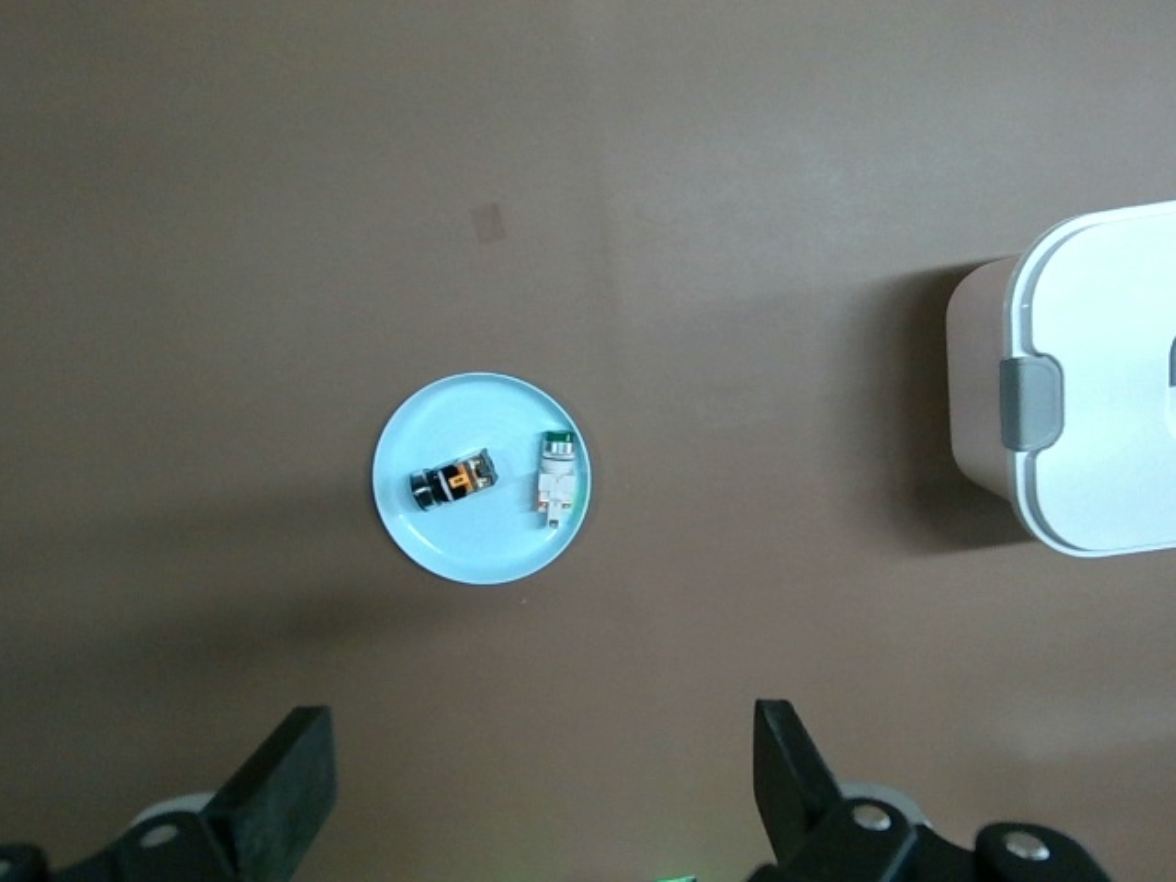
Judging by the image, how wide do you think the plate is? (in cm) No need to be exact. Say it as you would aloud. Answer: nineteen centimetres
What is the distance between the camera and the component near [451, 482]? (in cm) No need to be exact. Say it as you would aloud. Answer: fifty-nine centimetres
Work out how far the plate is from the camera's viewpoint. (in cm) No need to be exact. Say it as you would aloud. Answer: sixty-three centimetres
